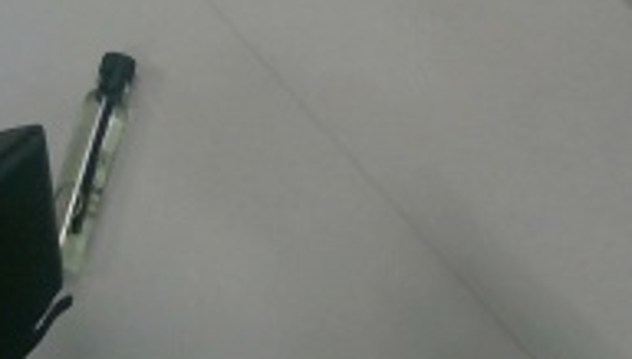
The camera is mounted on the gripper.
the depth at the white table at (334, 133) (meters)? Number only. 0.165
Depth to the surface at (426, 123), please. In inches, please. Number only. 6.4
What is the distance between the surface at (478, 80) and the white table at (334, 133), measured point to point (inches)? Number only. 1.4
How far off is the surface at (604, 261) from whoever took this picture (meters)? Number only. 0.149
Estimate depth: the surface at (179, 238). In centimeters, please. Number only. 16.1
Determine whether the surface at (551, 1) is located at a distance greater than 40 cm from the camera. no
